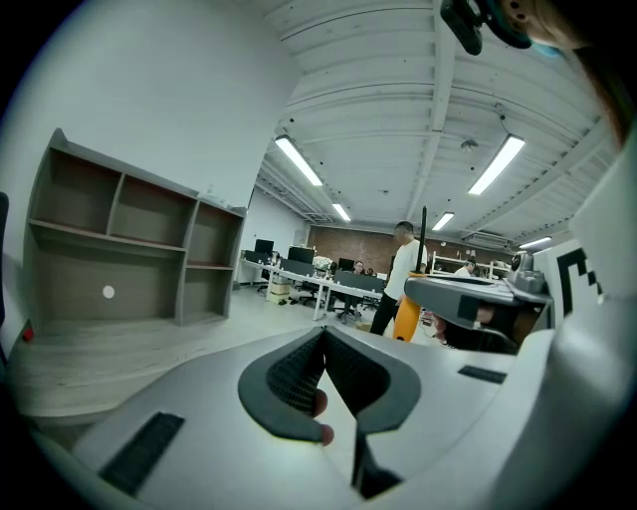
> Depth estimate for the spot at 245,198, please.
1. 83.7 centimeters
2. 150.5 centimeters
1
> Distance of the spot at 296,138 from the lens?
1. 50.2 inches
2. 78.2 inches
2
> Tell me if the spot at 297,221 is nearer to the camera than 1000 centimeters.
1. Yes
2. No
1
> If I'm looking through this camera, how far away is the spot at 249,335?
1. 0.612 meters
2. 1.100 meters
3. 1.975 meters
1
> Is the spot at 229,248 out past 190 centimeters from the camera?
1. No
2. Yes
1
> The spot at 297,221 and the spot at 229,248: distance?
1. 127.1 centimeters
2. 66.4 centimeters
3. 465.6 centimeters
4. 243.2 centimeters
3
